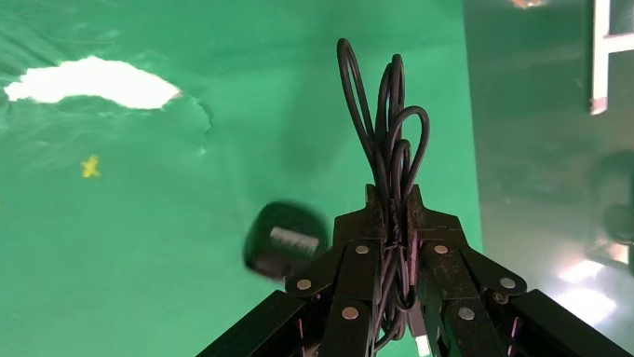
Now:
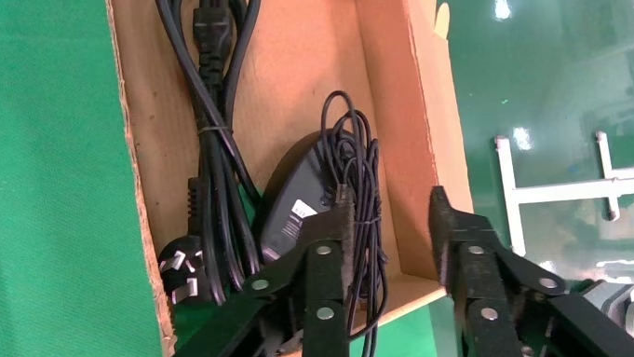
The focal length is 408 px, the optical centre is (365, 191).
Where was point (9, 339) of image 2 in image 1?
out of view
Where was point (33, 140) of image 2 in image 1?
out of view
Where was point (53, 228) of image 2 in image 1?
out of view
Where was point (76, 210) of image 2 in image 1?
out of view
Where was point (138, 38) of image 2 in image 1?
out of view
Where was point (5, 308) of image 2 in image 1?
out of view
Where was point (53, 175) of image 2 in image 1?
out of view
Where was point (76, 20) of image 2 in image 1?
out of view
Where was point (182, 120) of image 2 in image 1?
out of view
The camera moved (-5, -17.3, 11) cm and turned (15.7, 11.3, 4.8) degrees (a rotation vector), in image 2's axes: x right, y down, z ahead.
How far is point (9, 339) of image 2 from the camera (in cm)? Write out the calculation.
In image 1: out of view, so can't triangulate
Estimated depth ≈ 17.4 cm
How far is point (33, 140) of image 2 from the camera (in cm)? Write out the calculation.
In image 1: out of view, so can't triangulate
Estimated depth ≈ 18.8 cm
